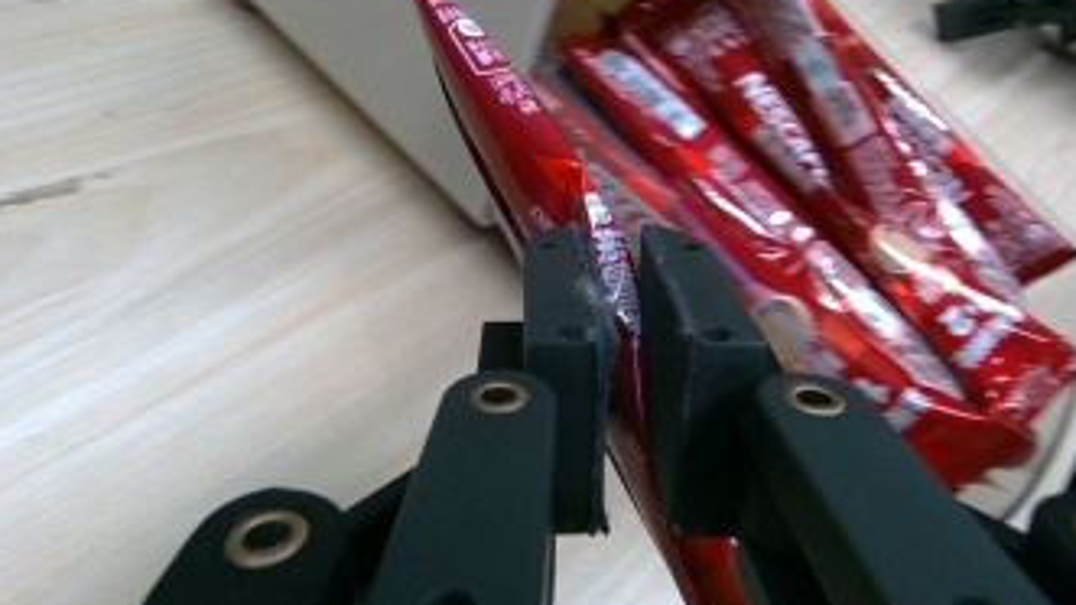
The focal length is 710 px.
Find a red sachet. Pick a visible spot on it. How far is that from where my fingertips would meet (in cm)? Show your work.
Where the fingertips would meet: at (609, 284), depth: about 11.4 cm
Red sachet: at (765, 239), depth: about 16.7 cm
Ahead = object depth - fingertip depth = 16.7 - 11.4 = 5.3 cm
Right of the fingertips: about 4.2 cm
Down from the fingertips: about -0.7 cm
Straight-line distance = sqrt(ahead^2 + right^2 + down^2) = sqrt(5.3^2 + 4.2^2 + (-0.7)^2) = 6.8 cm
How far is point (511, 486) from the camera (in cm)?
5.8
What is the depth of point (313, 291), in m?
0.202
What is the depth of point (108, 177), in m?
0.205
